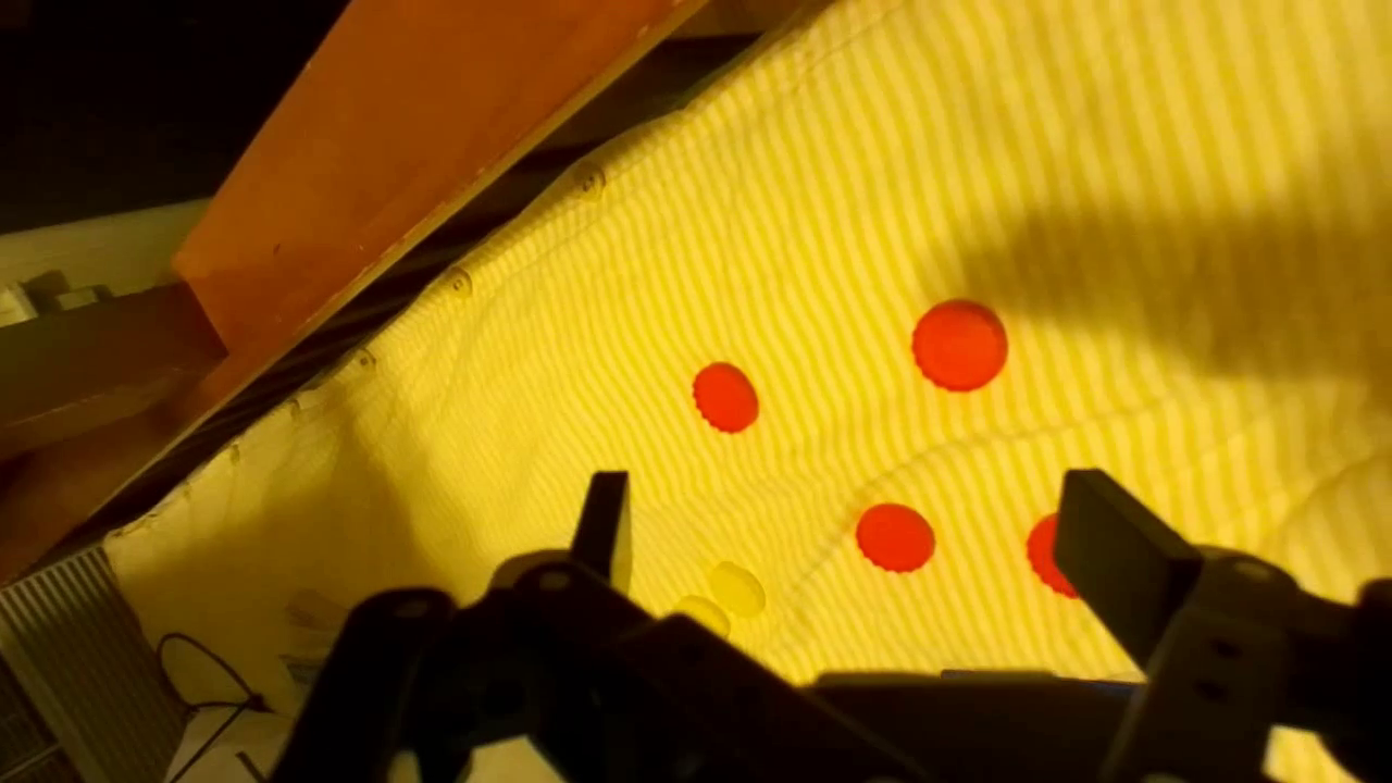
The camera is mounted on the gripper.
### Width of the disc at pixel (896, 538) please.
A: 0.8 cm
B: 1.3 cm
C: 2.1 cm
D: 3.2 cm
D

